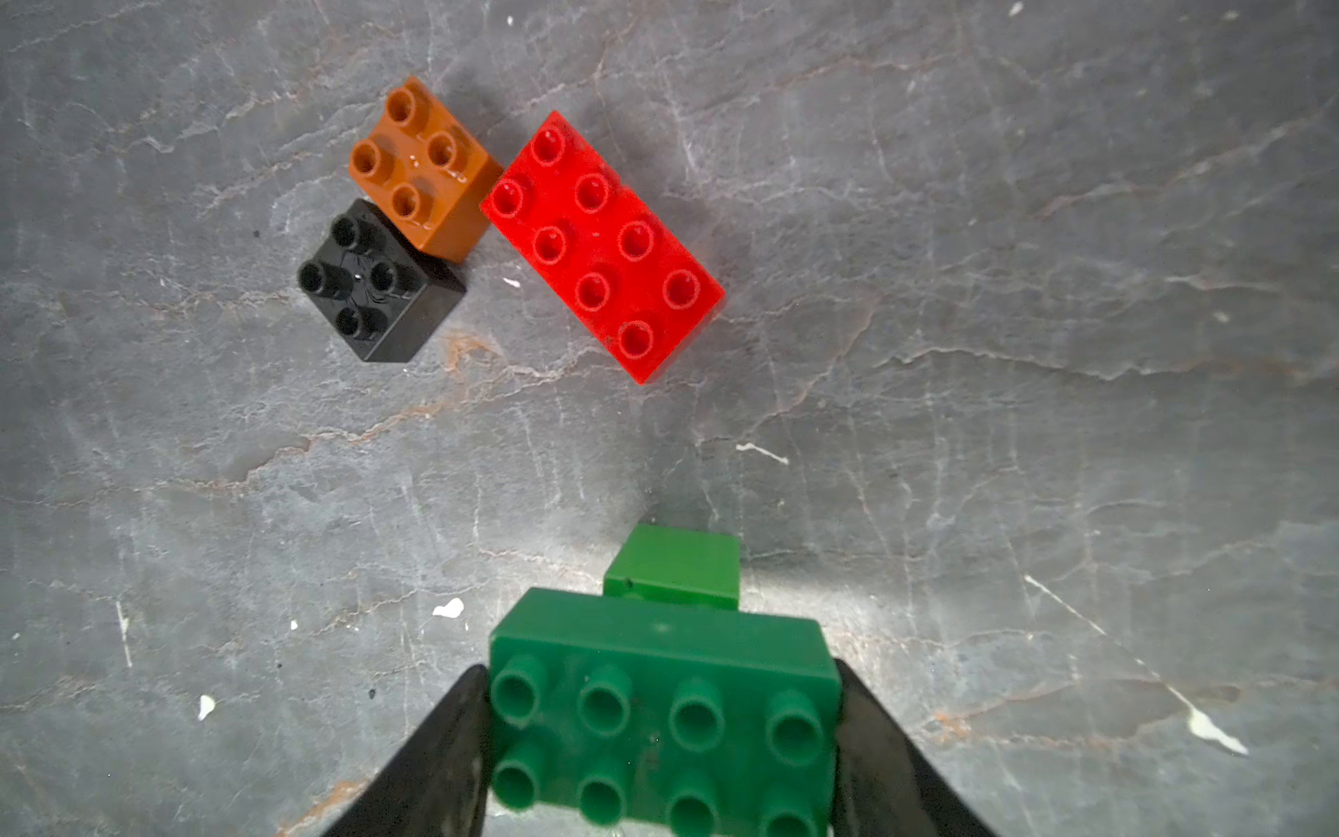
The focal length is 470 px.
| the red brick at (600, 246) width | 3.2 centimetres. |
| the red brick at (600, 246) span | 6.4 centimetres. |
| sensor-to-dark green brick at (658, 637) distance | 8.7 centimetres. |
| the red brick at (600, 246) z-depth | 12.3 centimetres. |
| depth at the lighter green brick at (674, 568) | 12.2 centimetres. |
